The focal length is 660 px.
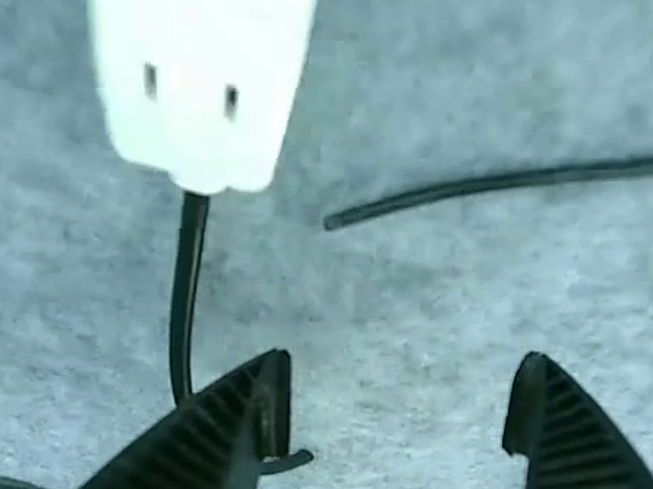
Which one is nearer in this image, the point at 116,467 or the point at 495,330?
the point at 116,467

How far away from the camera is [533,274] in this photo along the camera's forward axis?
14.0 centimetres

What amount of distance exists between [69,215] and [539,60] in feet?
0.328

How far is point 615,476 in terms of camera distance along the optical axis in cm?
8.9

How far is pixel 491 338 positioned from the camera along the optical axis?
0.161 metres

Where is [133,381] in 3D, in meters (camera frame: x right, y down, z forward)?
(-0.058, 0.041, 0.199)

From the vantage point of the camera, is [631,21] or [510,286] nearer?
[631,21]

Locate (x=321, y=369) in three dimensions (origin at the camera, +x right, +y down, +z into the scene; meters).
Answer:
(-0.001, 0.035, 0.181)

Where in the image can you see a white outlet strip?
(204,49)

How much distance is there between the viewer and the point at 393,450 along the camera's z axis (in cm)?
21.4

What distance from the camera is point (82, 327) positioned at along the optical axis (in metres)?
0.179

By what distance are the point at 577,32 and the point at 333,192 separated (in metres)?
0.052

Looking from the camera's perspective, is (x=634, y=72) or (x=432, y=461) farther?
(x=432, y=461)

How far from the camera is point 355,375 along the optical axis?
0.181 meters

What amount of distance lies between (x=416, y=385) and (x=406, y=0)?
0.376 ft

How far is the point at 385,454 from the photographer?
216 mm

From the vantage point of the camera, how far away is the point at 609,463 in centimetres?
9.1

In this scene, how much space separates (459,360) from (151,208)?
0.086 m
